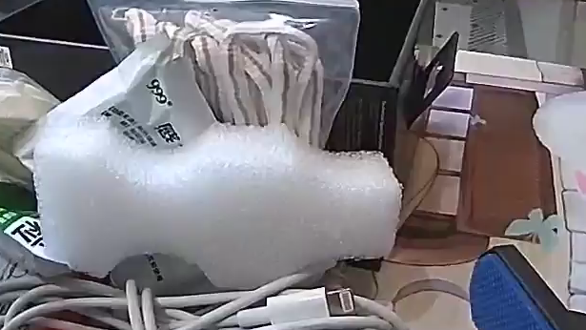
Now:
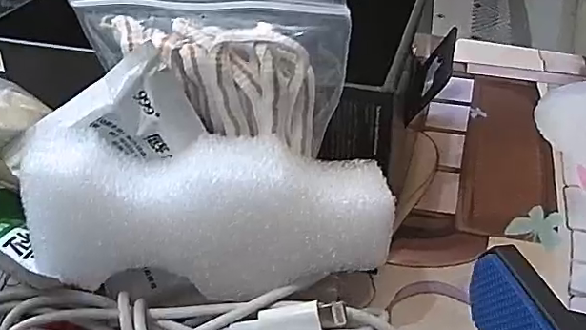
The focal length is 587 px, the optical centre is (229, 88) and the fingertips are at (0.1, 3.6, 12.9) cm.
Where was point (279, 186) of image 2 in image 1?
[289, 172]
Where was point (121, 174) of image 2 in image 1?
[133, 160]
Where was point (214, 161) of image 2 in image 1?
[225, 149]
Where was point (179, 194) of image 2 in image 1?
[191, 179]
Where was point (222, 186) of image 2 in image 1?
[233, 172]
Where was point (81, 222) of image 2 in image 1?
[93, 208]
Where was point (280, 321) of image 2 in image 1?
[288, 308]
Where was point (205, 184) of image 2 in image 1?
[216, 170]
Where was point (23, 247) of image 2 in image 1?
[32, 235]
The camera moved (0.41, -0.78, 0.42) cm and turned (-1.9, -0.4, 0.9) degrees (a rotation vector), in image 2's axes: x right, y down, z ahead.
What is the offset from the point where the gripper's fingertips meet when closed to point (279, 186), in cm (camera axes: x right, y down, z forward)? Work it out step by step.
Match in image 1: (289, 172)
Lens distortion: small
Without the rotation = (289, 172) rotated by (1.9, 0.4, -0.9) degrees = (294, 151)
Parallax in y = 151 - 186 = -35 px
Pixels from centre = 151 - 88 = 63 px
Depth = (focal length * move down - pixels from centre * move ahead) / parallax = (587 * (-0.78) - 63 * 0.42) / (-35) = (-457.86 - 26.46) / (-35) = -484.32 / (-35) = 13.8 cm
Right of the camera = (x - centre x) * depth / focal length = (279 - 229) * 13.8 / 587 = 1.2 cm
Down from the camera = (y - centre y) * depth / focal length = (186 - 88) * 13.8 / 587 = 2.3 cm
From the fingertips = (right, down, depth) - fingertips = (1.2, 2.3, 13.8) - (0.1, 3.6, 12.9) = (1.1, -1.3, 0.9) cm
Is that point where the fingertips would close? maybe
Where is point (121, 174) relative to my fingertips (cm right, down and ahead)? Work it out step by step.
Match in image 1: (133, 160)
Lens distortion: small
Without the rotation = (133, 160) rotated by (1.9, 0.4, -0.9) degrees = (139, 142)
Parallax in y = 142 - 174 = -32 px
Pixels from centre = 142 - 88 = 54 px
Depth = (focal length * move down - pixels from centre * move ahead) / parallax = (587 * (-0.78) - 54 * 0.42) / (-32) = (-457.86 - 22.68) / (-32) = -480.54 / (-32) = 15.0 cm
Right of the camera = (x - centre x) * depth / focal length = (121 - 229) * 15.0 / 587 = -2.8 cm
Down from the camera = (y - centre y) * depth / focal length = (174 - 88) * 15.0 / 587 = 2.2 cm
From the fingertips = (right, down, depth) - fingertips = (-2.8, 2.2, 15.0) - (0.1, 3.6, 12.9) = (-2.9, -1.4, 2.1) cm
Is that point where the fingertips would close? no
